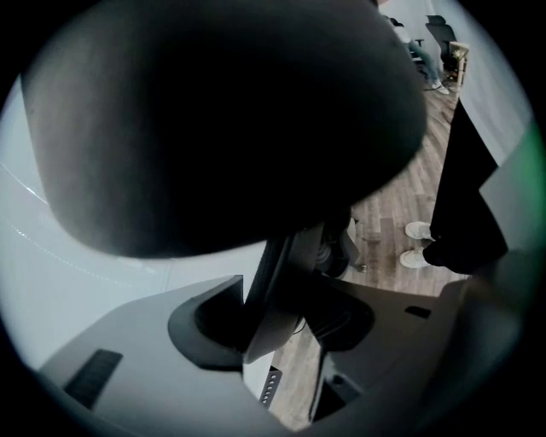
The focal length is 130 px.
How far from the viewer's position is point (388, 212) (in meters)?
0.803

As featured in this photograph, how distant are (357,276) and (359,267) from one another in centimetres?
6.4

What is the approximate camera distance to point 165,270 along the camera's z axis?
0.498 meters

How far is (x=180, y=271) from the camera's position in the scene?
21.00 inches

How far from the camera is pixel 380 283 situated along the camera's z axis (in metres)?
0.673

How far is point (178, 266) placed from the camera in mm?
540

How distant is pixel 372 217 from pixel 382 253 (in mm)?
296

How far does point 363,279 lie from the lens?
75.7cm

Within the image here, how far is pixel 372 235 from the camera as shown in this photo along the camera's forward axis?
0.829m

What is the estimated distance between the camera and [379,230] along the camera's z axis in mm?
811

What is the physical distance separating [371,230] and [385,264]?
0.899 ft

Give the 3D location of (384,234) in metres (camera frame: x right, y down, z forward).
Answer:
(0.825, 0.131, 0.776)

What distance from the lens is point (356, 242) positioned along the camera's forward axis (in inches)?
34.99

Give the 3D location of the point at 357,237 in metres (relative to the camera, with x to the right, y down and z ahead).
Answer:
(0.663, 0.164, 0.894)

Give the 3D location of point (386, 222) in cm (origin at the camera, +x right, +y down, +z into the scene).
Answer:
(85.8, 4.3, 79.4)
